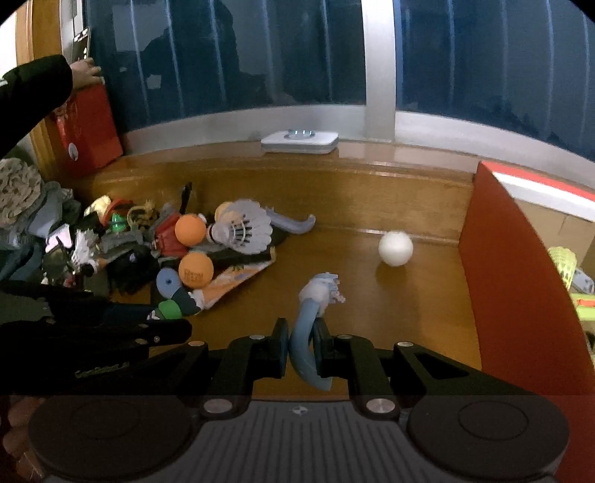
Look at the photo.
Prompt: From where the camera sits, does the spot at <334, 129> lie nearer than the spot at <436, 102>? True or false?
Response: false

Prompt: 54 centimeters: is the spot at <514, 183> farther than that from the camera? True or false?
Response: false

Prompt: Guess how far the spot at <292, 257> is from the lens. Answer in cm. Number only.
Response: 33.4

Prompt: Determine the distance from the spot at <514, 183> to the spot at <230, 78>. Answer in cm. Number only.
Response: 46.8

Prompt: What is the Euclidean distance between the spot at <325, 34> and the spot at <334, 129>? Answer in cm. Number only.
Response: 16.3

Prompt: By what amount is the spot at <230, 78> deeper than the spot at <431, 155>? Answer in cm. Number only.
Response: 7.4

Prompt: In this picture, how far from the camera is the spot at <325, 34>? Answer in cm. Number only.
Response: 31.4

